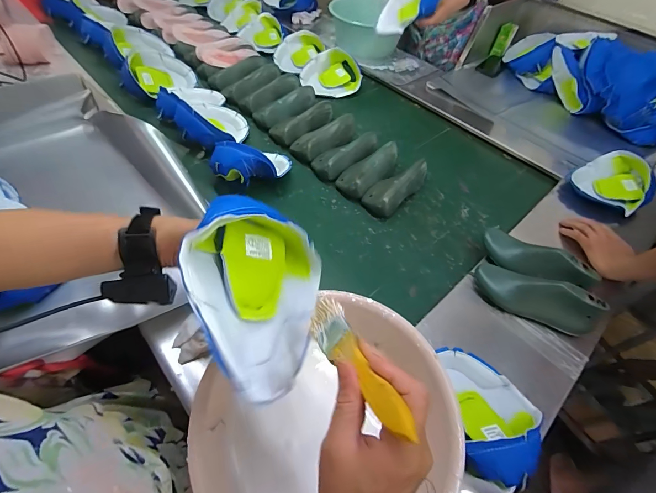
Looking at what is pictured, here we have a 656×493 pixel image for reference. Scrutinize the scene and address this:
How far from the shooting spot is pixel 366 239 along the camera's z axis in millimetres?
754

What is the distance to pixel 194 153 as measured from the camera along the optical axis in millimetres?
888

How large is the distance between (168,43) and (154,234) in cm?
120.9

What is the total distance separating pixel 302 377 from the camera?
1.532ft

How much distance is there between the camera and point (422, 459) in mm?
216

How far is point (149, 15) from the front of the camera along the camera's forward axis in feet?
4.253

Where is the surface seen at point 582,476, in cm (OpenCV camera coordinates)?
(78.1, 70.5, 100.7)

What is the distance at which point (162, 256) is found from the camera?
0.365 metres

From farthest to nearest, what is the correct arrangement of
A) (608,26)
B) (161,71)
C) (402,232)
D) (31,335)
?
(608,26) > (161,71) > (402,232) > (31,335)

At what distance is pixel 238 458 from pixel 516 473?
0.366 meters

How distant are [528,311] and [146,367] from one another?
68.7cm

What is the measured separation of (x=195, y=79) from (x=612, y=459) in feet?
5.744

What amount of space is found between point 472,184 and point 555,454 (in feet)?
3.154

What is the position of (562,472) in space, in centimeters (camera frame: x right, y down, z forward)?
(75.5, 72.8, 105.5)

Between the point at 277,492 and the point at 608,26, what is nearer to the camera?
the point at 277,492

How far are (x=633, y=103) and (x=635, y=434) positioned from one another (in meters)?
0.963

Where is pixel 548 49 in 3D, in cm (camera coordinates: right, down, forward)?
(80.1, -71.5, 119.0)

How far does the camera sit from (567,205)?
2.893ft

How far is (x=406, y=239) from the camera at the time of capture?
0.767m

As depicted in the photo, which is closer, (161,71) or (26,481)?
(26,481)

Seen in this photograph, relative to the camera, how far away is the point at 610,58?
1.042 meters

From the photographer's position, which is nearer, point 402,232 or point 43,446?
point 43,446

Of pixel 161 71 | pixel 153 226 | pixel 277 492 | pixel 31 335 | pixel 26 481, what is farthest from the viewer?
pixel 161 71
